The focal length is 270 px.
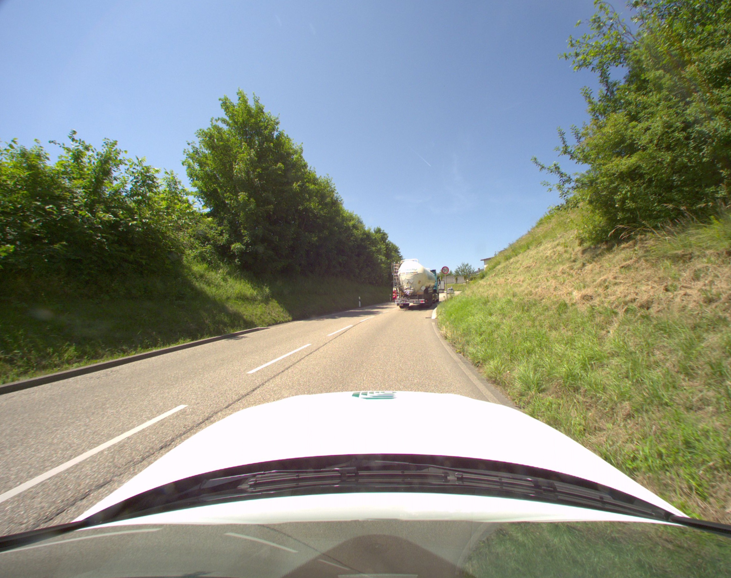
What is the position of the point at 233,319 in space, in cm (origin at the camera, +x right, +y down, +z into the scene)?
(-597, 136, 1190)

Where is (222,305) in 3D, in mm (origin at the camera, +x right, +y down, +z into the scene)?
(-6687, 793, 12355)

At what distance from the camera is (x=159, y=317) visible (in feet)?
30.0

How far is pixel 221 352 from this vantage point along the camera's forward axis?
7244 mm

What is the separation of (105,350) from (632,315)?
34.9 feet

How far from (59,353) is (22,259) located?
2.60 metres

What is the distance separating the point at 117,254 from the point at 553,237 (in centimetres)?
1598

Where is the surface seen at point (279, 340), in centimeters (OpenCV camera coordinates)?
(-286, 164, 859)

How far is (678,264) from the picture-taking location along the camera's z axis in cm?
389

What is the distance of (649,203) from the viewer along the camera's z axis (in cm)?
522

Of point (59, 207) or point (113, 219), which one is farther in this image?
point (113, 219)

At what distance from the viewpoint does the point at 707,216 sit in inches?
165

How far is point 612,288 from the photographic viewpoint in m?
4.47

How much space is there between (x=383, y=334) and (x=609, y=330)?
21.9 ft

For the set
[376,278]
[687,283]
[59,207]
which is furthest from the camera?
[376,278]

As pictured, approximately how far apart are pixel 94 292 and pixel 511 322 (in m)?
11.5

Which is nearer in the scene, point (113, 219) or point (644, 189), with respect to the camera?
point (644, 189)

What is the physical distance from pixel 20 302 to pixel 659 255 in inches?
508

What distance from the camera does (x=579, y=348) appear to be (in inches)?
136

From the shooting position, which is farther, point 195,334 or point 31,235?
point 195,334

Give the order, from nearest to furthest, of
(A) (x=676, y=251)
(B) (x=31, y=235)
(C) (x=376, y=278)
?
(A) (x=676, y=251)
(B) (x=31, y=235)
(C) (x=376, y=278)

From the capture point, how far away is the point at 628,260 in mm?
4806

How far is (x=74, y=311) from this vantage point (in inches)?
283
